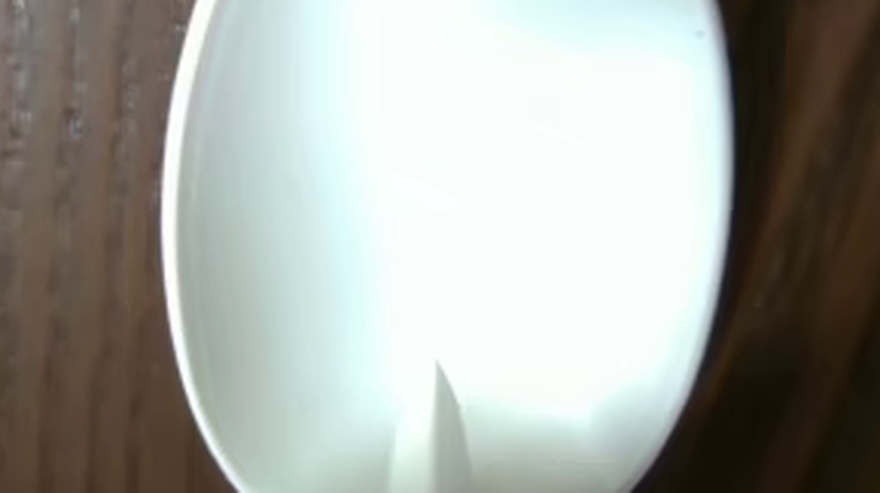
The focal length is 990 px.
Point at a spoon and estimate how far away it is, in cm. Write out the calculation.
Location: (452, 135)
Edge pixels: (165, 272), (720, 272)
Span in the image = 720 − 165 = 555 px
Actual span ≈ 4.3 cm
Distance from the camera = focal length × actual span ÷ span in the image = 990 × 4.3 ÷ 555 = 7.7 cm
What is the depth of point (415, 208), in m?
0.076
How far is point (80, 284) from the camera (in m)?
0.079
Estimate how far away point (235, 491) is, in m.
0.088
